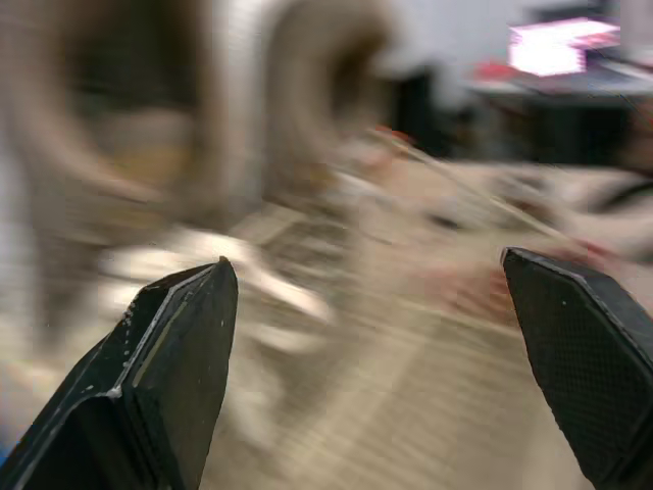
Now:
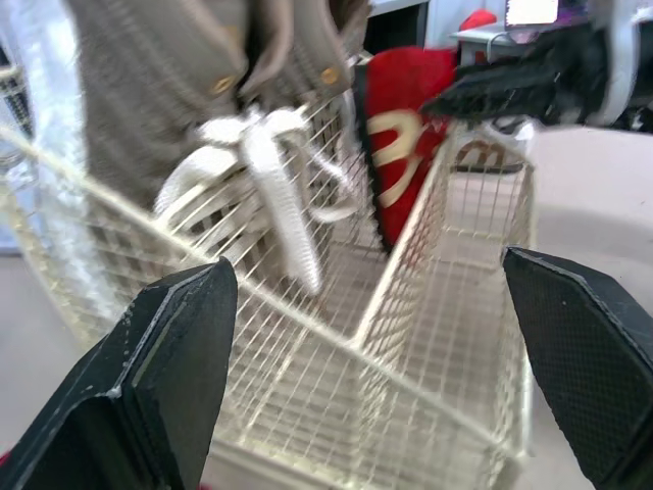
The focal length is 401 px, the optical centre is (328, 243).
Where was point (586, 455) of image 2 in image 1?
on the gripper
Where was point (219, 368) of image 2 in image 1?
on the gripper
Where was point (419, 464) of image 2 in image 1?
out of view
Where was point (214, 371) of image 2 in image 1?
on the gripper
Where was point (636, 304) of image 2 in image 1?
on the gripper
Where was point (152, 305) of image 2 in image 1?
on the gripper
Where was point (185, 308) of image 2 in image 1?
on the gripper
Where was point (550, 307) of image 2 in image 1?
on the gripper
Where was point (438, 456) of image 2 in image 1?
out of view
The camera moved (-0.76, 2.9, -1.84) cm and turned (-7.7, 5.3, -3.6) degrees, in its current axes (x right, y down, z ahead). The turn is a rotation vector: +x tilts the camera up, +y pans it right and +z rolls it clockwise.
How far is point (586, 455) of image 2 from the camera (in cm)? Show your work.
Match in image 1: it moves with the camera, so can't triangulate
Depth ≈ 6.9 cm
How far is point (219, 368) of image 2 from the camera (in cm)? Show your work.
Match in image 1: it moves with the camera, so can't triangulate
Depth ≈ 8.4 cm
